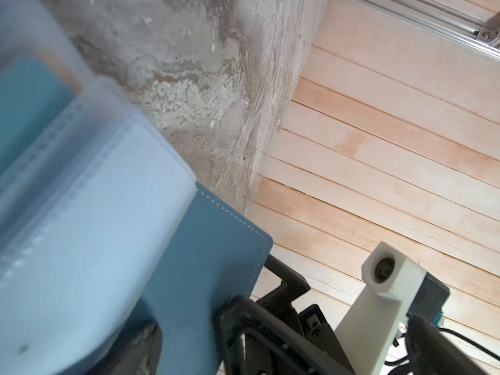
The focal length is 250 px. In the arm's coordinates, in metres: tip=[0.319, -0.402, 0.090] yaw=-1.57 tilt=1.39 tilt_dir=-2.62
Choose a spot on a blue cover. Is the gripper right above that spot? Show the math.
Blue cover: pixel (215, 256)
Spot straight below the gripper: (170, 289)
Error right in the image ≈ 0.013 m
Error up in the image ≈ -0.015 m (measured parallel to the ground, though from here the point appears above the landing spot)
Image right, in the arm's axes = (cos(yaw), sin(yaw)) = (cos(-1.57), sin(-1.57)) = (0.001, -1.000)
Image up, in the arm's axes = (-sin(yaw), cos(yaw)) = (1.000, 0.001)
Move = error right · image right + error up · image up = 0.013 · (0.001, -1.000) + (-0.015) · (1.000, 0.001) = (-0.015, -0.013) m
Target = tip + move = (0.319, -0.402) + (-0.015, -0.013) = (0.304, -0.415) m
Distance to move = √((-0.015)² + (-0.013)²) = 0.01985 m
Lined up (within 0.02 m)? 0.01985 < 0.02, so yes
